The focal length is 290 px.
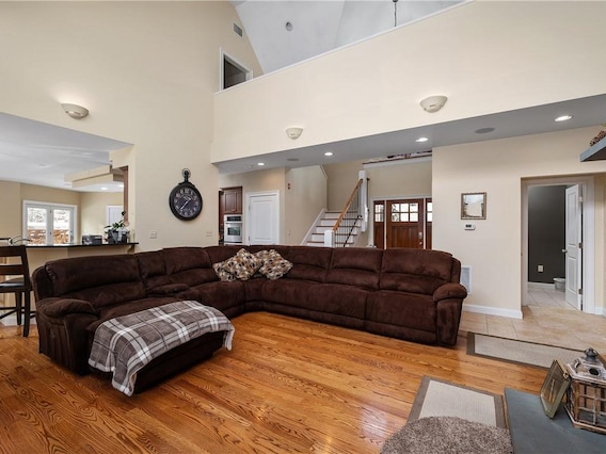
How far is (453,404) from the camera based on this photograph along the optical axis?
6.59 ft

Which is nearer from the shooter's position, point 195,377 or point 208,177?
point 195,377

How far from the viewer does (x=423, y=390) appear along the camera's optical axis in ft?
7.17

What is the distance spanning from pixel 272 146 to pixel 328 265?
2.12 metres

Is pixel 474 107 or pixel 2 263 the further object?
pixel 2 263

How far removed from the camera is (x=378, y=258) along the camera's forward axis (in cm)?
405

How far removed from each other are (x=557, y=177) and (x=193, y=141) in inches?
222

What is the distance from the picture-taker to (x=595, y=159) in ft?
6.46

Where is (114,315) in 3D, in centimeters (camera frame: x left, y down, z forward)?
(163, 77, 248)

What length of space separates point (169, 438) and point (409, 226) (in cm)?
710

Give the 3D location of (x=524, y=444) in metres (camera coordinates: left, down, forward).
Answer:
(-1.08, 1.07, 1.40)

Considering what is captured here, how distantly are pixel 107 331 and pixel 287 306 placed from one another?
7.49ft

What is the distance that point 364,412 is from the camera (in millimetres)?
1937

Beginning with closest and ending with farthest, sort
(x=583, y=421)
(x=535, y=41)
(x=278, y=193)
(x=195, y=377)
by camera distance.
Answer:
1. (x=583, y=421)
2. (x=195, y=377)
3. (x=535, y=41)
4. (x=278, y=193)

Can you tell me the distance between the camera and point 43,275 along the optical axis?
2776mm

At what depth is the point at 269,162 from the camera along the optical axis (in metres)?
5.50

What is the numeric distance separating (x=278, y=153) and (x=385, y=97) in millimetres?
1888

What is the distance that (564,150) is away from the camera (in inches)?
146

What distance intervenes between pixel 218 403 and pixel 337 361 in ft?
3.69

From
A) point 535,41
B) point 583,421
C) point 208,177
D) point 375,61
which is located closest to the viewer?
point 583,421

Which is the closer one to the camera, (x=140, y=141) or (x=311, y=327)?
(x=311, y=327)

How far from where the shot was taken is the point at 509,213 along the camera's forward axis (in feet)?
13.2

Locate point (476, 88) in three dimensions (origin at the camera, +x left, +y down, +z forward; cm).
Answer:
(-190, -151, 314)
